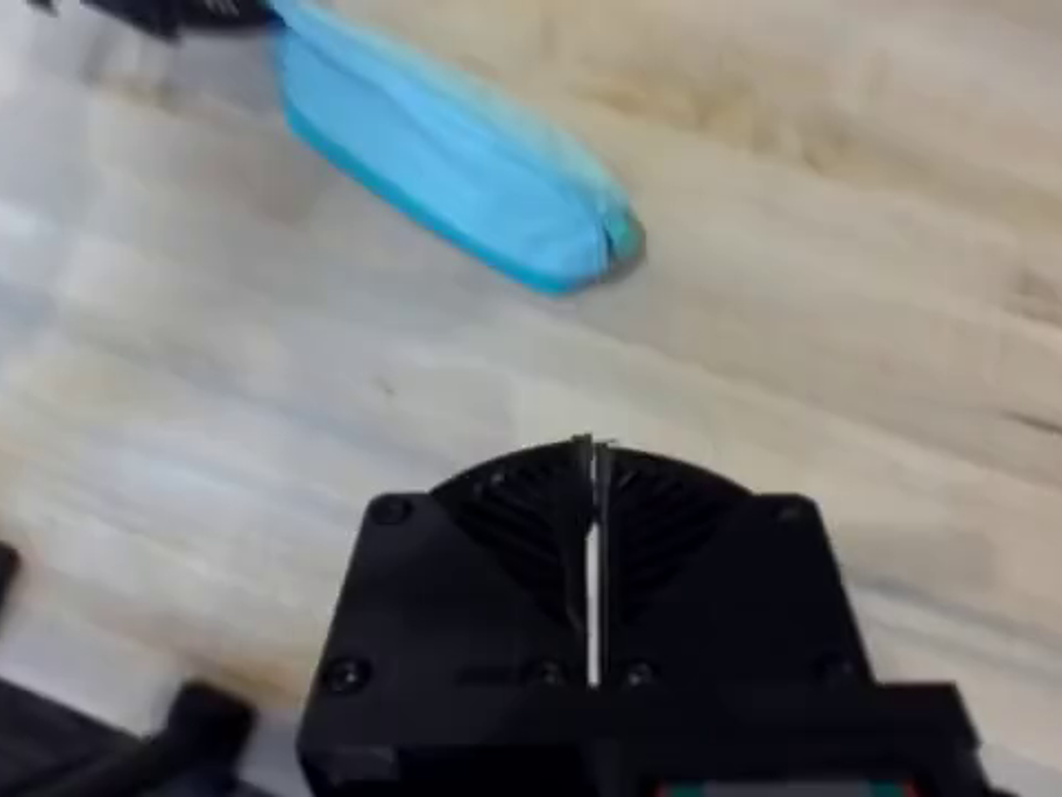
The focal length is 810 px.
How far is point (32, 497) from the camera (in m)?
0.500
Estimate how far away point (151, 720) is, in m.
0.477
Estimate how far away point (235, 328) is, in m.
0.507
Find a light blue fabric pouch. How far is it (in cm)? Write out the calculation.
Position in the image: (479, 169)
Opposite edges: (279, 51), (626, 259)
Size in pixels = √((626 - 279)² + (259 - 51)²) = 405 px
True size ≈ 23.5 cm
Depth = focal length × true size / size in pixels = 810 × 23.5 / 405 = 47.0 cm
